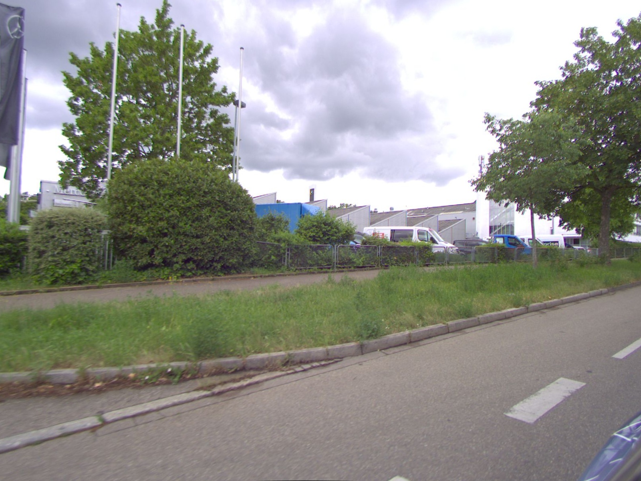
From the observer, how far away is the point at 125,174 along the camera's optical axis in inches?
395

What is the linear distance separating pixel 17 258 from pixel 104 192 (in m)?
2.54

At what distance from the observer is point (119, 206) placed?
396 inches

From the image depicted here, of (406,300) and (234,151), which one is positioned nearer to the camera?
(406,300)

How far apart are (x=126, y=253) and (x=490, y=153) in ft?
40.5

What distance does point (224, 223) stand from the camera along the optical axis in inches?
444

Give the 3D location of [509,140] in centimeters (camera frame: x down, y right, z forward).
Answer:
(-336, 655, 1403)

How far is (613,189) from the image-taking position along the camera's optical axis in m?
20.1

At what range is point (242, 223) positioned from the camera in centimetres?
1173

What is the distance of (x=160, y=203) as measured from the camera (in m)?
10.2

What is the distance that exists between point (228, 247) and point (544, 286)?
8.72 meters

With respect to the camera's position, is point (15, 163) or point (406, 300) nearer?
point (406, 300)

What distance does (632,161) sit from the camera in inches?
776

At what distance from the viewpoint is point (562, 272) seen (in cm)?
1366

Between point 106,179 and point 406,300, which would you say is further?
point 106,179

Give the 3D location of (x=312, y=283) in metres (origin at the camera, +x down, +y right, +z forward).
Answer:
(1.01, -0.19, 9.56)

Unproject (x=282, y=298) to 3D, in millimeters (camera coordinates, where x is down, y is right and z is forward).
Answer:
(1079, -746, 7677)

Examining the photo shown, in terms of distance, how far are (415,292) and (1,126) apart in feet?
42.7

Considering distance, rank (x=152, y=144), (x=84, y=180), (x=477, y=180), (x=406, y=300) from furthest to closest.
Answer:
(x=84, y=180) → (x=152, y=144) → (x=477, y=180) → (x=406, y=300)

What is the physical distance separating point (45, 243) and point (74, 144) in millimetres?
10762

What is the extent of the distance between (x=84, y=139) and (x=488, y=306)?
52.1 feet

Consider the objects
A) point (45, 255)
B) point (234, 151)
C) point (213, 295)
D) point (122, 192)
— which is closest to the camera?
point (213, 295)

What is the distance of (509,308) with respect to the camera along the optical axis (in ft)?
26.3
